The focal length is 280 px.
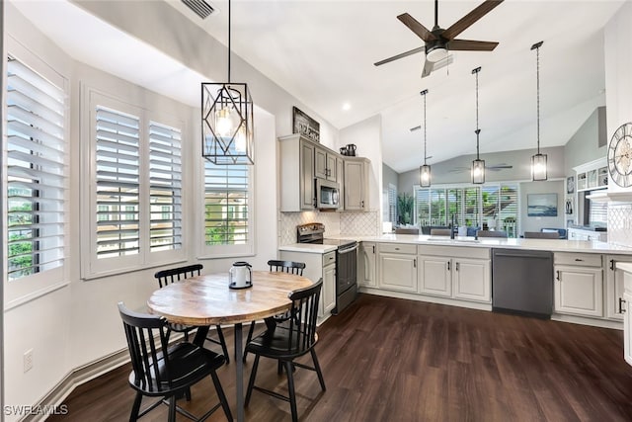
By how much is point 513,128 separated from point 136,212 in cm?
904

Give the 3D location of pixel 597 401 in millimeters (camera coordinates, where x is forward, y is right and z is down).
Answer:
(1989, 1999, 1352)

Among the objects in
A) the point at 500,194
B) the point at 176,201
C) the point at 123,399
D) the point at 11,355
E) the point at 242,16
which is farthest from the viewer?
the point at 500,194

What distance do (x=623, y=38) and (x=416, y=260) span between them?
3387 millimetres

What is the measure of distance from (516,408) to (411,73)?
3.68 metres

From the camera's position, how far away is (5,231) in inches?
65.5

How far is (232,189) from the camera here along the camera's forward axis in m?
3.32

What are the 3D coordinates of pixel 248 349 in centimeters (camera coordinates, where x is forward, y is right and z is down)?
(193, -46, 95)

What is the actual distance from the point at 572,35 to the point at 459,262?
10.4 ft

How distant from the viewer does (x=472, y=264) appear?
3.75m

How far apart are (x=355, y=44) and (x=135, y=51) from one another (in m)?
2.05

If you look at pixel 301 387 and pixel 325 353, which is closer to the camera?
pixel 301 387

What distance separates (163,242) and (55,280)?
90 cm

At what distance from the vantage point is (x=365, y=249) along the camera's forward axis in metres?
4.43

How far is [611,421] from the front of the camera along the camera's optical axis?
5.91 feet

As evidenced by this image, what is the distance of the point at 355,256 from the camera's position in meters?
4.22

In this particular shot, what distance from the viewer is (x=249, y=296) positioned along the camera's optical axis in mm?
1926

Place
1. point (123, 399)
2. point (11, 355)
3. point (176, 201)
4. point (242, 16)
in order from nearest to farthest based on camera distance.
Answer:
point (11, 355), point (123, 399), point (242, 16), point (176, 201)

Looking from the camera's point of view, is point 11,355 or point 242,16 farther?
point 242,16

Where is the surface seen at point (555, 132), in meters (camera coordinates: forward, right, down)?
(7.89, 6.74, -2.20)

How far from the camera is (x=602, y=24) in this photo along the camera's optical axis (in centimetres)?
339

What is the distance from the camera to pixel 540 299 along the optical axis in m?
3.42

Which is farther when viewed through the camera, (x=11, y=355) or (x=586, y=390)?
(x=586, y=390)
